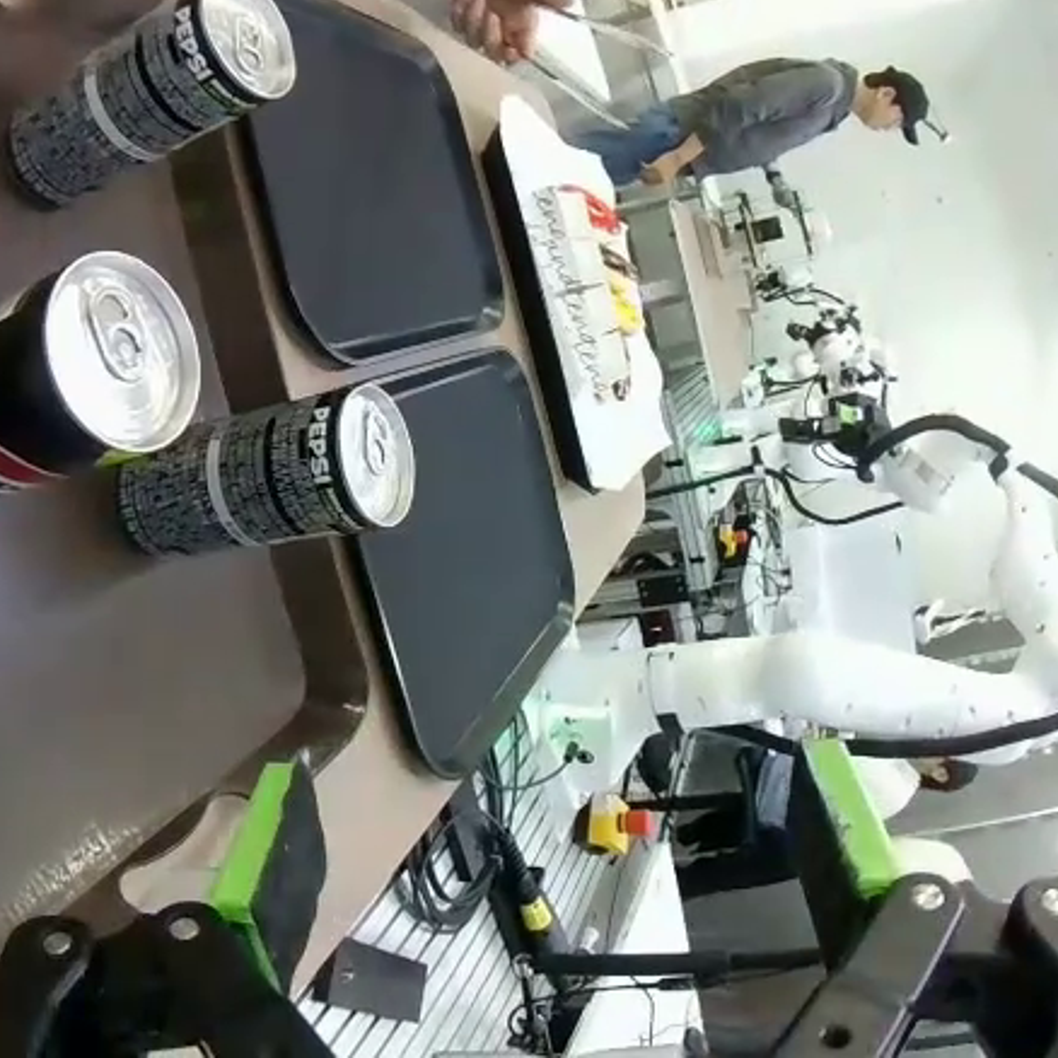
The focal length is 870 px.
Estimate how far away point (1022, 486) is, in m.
1.065
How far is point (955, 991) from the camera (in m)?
0.083
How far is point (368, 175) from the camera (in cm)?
56.9
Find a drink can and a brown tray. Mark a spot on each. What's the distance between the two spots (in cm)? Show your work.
Drink can: pixel (305, 467), depth ≈ 28.8 cm
Brown tray: pixel (10, 694), depth ≈ 27.3 cm
Offset in the image plane ≈ 13.5 cm
Depth offset = 28.8 − 27.3 = 1.5 cm
Straight-line distance = √(offset in the image plane² + depth offset²) = √(13.5² + 1.5²) = 13.6 cm
